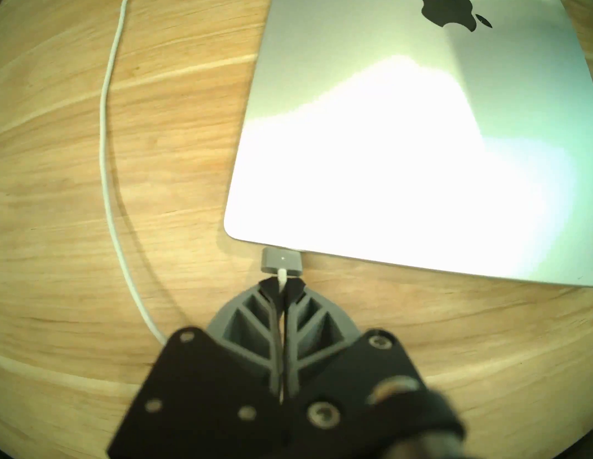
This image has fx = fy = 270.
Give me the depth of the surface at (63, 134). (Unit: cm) 16.3
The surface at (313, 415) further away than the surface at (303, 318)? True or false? False.
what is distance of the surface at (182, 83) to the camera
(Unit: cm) 15.9
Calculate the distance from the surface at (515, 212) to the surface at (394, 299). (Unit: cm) 7.5
